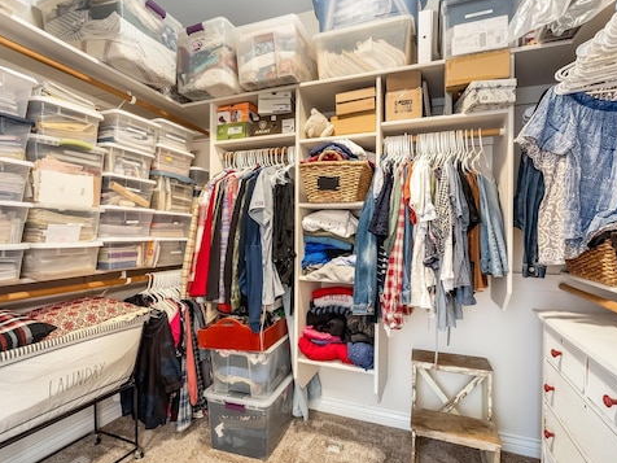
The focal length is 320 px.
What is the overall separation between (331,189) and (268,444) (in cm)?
139

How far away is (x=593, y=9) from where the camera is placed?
1.08 m

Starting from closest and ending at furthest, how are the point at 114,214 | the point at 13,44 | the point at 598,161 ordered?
the point at 598,161, the point at 13,44, the point at 114,214

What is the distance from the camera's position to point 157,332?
1847mm

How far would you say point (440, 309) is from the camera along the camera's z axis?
1.41 m

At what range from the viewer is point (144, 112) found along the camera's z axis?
7.29ft

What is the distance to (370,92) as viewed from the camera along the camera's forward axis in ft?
5.49

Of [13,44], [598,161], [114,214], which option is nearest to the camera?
[598,161]

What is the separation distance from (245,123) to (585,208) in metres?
1.73

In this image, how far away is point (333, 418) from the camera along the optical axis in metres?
2.07

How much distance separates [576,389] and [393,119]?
1371 mm

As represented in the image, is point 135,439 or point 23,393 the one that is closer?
point 23,393

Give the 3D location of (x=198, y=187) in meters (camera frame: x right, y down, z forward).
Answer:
(-0.76, -0.31, 2.29)

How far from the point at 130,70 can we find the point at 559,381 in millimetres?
2532

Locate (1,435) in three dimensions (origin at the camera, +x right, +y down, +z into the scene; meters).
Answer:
(-1.14, 0.76, 1.23)

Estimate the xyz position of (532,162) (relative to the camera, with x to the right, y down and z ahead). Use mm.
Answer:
(1008, -307, 1405)

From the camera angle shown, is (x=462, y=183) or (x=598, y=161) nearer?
(x=598, y=161)

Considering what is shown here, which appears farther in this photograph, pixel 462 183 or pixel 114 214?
pixel 114 214

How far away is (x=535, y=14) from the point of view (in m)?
1.16

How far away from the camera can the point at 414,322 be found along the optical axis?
1.93 metres

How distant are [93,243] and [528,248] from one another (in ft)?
6.78

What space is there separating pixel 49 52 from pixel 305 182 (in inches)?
53.8

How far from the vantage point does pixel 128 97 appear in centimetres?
187
